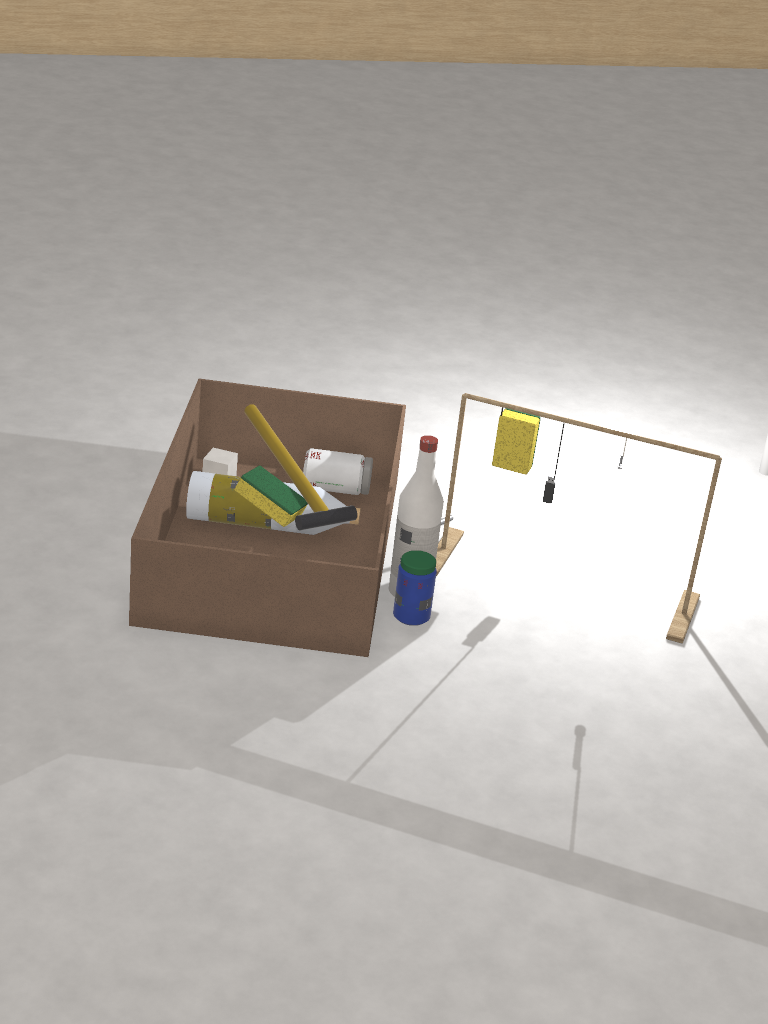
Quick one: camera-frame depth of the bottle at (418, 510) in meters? 2.85 meters
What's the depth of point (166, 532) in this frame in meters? 3.03 meters
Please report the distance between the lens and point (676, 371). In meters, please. 3.88 meters
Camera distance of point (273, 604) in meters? 2.75 meters
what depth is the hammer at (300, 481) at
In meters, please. 3.03 meters
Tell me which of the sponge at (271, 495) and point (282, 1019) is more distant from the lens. the sponge at (271, 495)
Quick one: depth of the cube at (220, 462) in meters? 3.19 meters
